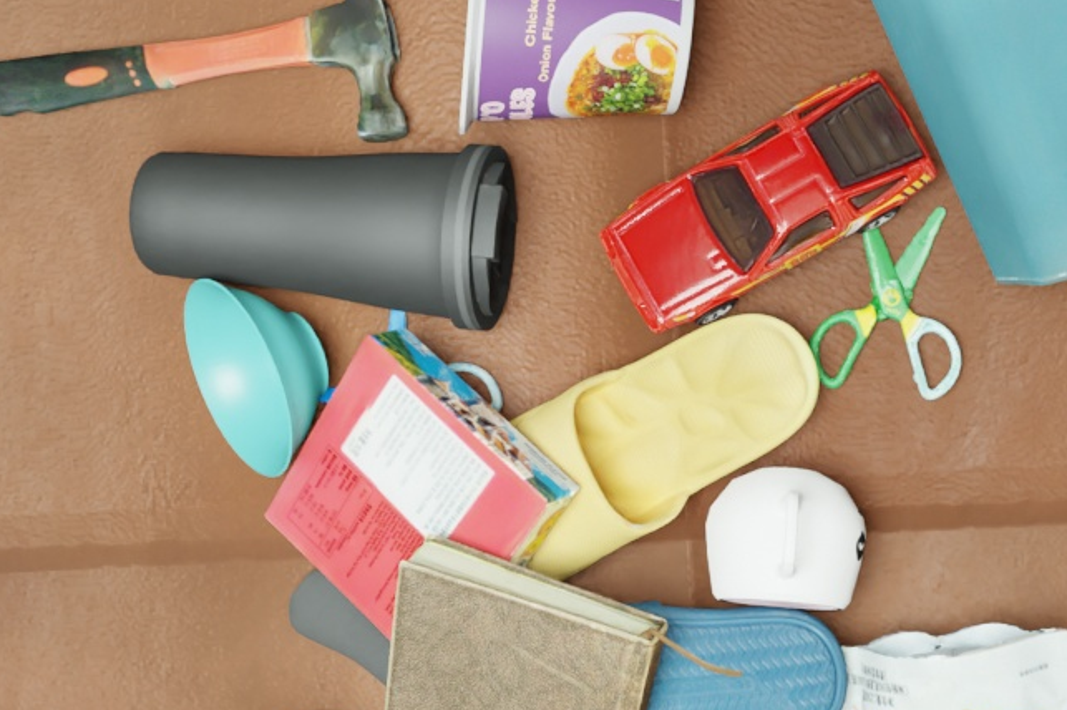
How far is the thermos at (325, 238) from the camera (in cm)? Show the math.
Opposite edges: (132, 235), (515, 235)
Actual size across the view ≈ 22.2 cm
Size in pixels = 515 - 132 = 383 px
Focal length ≈ 1520 px
Depth = focal length * actual size / size in pixels = 1520 * 22.2 / 383 = 88.1 cm
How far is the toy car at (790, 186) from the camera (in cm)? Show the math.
Opposite edges: (624, 288), (913, 120)
Actual size across the view ≈ 19.4 cm
Size in pixels = sqrt((913 - 624)^2 + (288 - 120)^2) = 334 px
Depth = focal length * actual size / size in pixels = 1520 * 19.4 / 334 = 88.3 cm
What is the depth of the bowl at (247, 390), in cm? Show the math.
Opposite edges: (256, 294), (256, 473)
Actual size across the view ≈ 10.6 cm
Size in pixels = 473 - 294 = 179 px
Depth = focal length * actual size / size in pixels = 1520 * 10.6 / 179 = 90.0 cm
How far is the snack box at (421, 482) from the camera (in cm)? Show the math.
Opposite edges: (334, 389), (518, 559)
Actual size across the view ≈ 14.3 cm
Size in pixels = sqrt((518 - 334)^2 + (559 - 389)^2) = 251 px
Depth = focal length * actual size / size in pixels = 1520 * 14.3 / 251 = 86.6 cm
